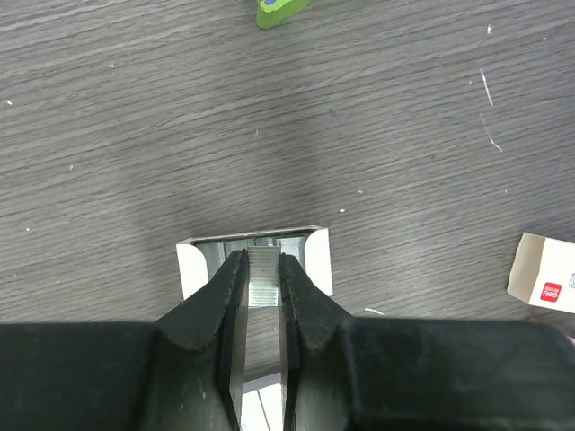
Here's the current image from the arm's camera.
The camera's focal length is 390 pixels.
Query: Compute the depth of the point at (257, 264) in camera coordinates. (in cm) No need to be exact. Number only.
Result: 15
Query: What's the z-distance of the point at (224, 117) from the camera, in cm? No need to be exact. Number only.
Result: 17
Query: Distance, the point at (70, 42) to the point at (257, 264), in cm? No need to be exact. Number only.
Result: 12
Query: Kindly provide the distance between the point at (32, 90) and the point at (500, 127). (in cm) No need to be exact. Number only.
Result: 21
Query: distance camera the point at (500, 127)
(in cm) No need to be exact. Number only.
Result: 18
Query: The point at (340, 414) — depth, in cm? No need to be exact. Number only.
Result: 4
